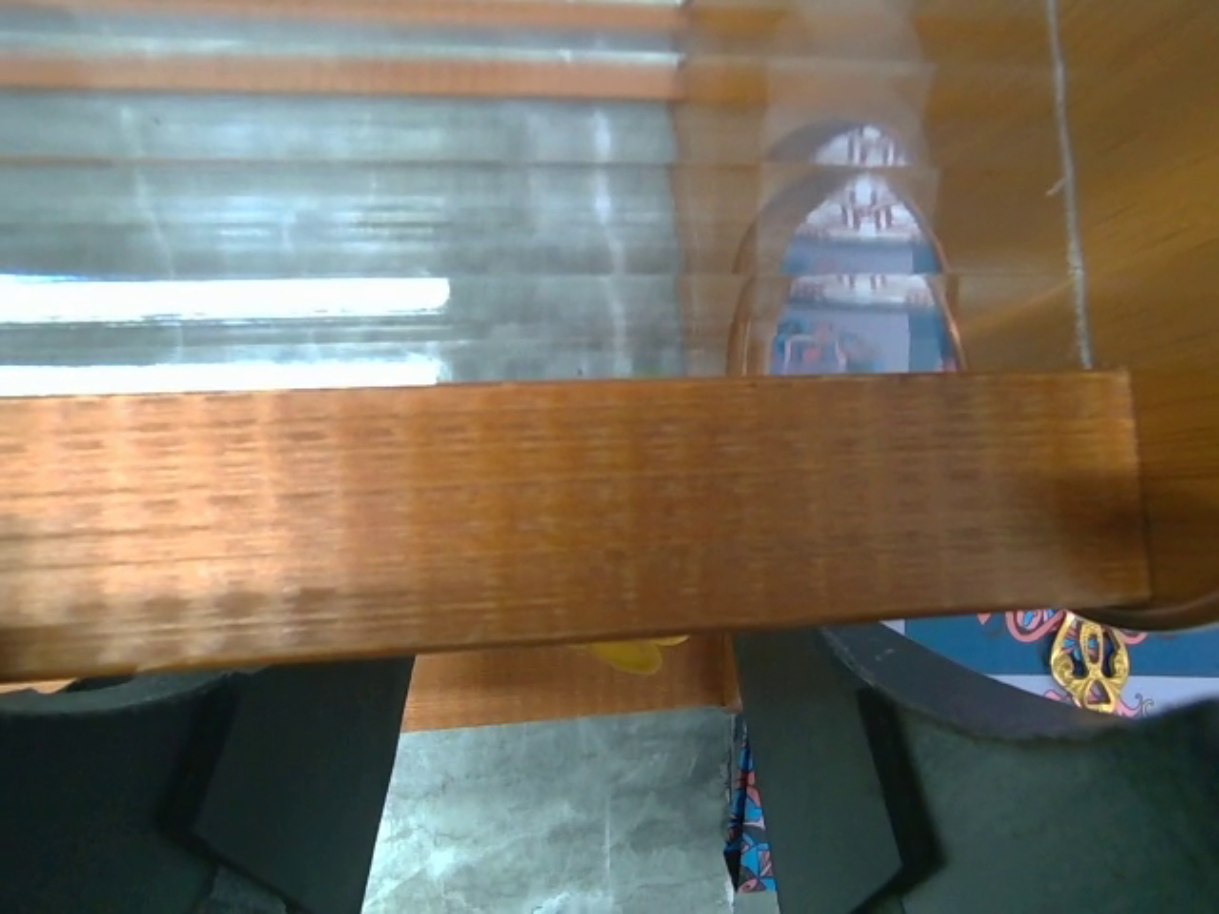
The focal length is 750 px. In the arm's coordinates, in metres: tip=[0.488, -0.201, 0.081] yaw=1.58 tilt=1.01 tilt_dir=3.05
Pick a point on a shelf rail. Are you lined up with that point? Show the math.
Shelf rail: at (570, 496)
Going straight down, the gripper lands at: (577, 550)
Gap right in the image ≈ -0.012 m
Gap up in the image ≈ 0.003 m
Image right, in the arm's axes = (cos(yaw), sin(yaw)) = (cos(1.58), sin(1.58)) = (-0.009, 1.000)
Image up, in the arm's axes = (-sin(yaw), cos(yaw)) = (-1.000, -0.009)
Move = gap right × image right + gap up × image up = -0.012 × (-0.009, 1.000) + 0.003 × (-1.000, -0.009) = (-0.003, -0.012) m
New position = tip + move = (0.488, -0.201) + (-0.003, -0.012) = (0.485, -0.213) m
Distance to move = √((-0.003)² + (-0.012)²) = 0.012 m
Lined up (within 0.02 m)? 0.012 < 0.02, so yes
